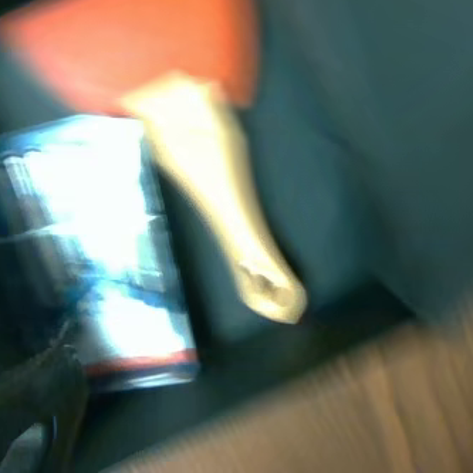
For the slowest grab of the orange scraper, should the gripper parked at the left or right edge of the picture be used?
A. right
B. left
A
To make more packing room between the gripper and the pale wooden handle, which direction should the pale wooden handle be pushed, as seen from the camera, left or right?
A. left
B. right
A
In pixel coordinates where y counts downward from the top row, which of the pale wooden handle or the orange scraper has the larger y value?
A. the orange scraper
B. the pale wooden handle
B
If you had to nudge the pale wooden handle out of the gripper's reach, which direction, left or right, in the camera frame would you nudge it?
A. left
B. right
A
